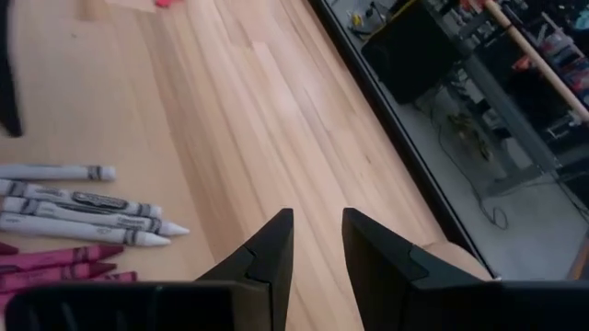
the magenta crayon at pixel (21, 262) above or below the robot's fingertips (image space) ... below
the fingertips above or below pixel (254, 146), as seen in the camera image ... below
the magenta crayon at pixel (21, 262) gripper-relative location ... 139mm to the left, 36mm down, 19mm forward
